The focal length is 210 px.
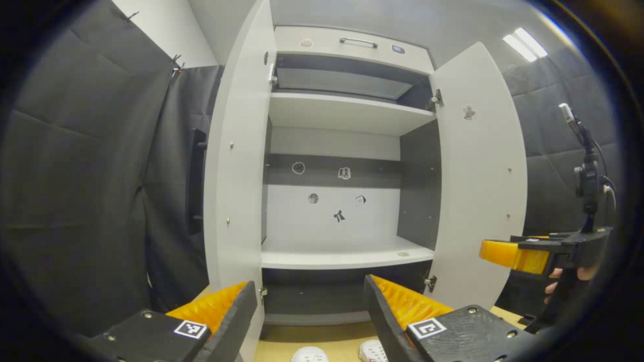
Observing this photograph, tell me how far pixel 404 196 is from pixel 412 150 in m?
0.202

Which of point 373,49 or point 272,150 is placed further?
point 272,150

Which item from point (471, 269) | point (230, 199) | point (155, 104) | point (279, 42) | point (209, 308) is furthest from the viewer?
point (155, 104)

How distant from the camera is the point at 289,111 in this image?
61.6cm

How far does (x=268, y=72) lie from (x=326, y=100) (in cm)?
18.3

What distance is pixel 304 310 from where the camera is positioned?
47.2 cm

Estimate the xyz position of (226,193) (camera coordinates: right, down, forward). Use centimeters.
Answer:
(-11.6, 1.8, 23.5)

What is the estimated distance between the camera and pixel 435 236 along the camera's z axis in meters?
0.555

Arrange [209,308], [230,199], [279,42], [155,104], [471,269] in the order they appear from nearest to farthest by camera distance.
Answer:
1. [209,308]
2. [230,199]
3. [471,269]
4. [279,42]
5. [155,104]

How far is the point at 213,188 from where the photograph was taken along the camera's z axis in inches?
7.91

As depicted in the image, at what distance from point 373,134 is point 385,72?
0.931ft

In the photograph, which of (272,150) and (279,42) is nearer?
(279,42)

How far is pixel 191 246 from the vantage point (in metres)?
0.780

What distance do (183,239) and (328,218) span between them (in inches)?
26.60

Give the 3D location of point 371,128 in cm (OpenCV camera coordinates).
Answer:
(18.5, -22.2, 73.9)

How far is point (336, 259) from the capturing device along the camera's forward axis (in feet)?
1.623

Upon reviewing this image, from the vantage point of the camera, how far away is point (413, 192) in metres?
0.714

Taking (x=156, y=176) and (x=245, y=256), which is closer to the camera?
(x=245, y=256)

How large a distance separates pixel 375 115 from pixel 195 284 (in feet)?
3.741

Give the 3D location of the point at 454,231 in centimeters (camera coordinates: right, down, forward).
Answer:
(36.9, 15.9, 47.6)

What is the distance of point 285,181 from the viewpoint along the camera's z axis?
76.2 centimetres

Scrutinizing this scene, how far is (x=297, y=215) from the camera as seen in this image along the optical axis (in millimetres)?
767

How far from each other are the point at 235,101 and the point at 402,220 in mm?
745
